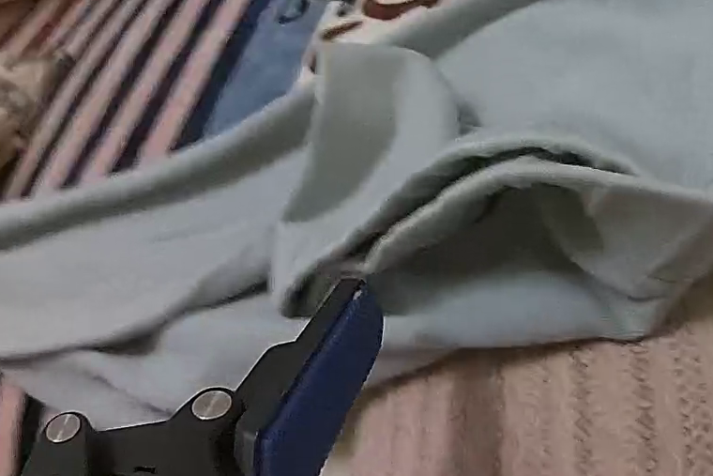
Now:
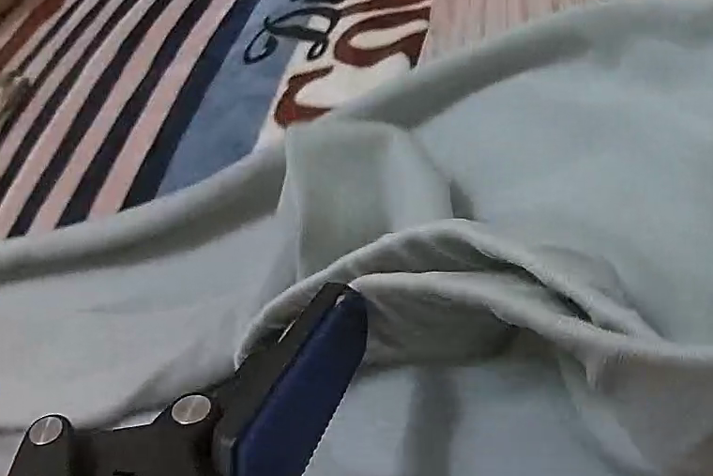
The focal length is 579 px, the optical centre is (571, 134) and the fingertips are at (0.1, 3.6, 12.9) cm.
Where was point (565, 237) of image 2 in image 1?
[561, 131]
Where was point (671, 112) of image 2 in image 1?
[650, 30]
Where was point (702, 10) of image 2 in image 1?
out of view
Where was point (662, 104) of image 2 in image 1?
[643, 24]
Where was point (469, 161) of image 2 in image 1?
[479, 81]
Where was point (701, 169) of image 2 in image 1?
[674, 73]
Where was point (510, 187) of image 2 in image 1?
[514, 98]
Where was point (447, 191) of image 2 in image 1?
[459, 108]
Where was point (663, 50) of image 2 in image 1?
out of view
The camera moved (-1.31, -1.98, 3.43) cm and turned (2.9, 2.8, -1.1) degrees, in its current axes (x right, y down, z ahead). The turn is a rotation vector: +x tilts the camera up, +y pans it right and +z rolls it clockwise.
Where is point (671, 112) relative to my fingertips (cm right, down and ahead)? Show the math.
Same point in image 1: (650, 30)
Lens distortion: small
Corrected for the turn = (650, 30) rotated by (-2.9, -2.8, 1.1) degrees = (623, 62)
Disparity in y = 62 − 112 = -50 px
Pixels from centre = 62 − 134 = -72 px
Depth = (focal length × move down − pixels from centre × move ahead) ÷ disparity = (579 × (-1.98) − (-72) × 3.43) ÷ (-50) = (-1146.42 − (-246.96)) ÷ (-50) = -899.46 ÷ (-50) = 18.0 cm
Right of the camera = (x − centre x) × depth ÷ focal length = (671 − 571) × 18.0 ÷ 579 = 3.1 cm
Down from the camera = (y − centre y) × depth ÷ focal length = (112 − 134) × 18.0 ÷ 579 = -0.7 cm
From the fingertips = (right, down, depth) − fingertips = (3.1, -0.7, 18.0) − (0.1, 3.6, 12.9) = (3.0, -4.3, 5.1) cm
Would the fingertips close on that exact spot? no
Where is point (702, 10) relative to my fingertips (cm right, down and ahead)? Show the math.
Same point in image 1: out of view, so can't triangulate
Depth by eye ≈ 19.5 cm
Right of the camera ≈ 4.5 cm
Down from the camera ≈ -4.3 cm
From the fingertips = (right, down, depth) − fingertips = (4.5, -4.3, 19.5) − (0.1, 3.6, 12.9) = (4.4, -7.9, 6.6) cm
Would the fingertips close on that exact spot? no
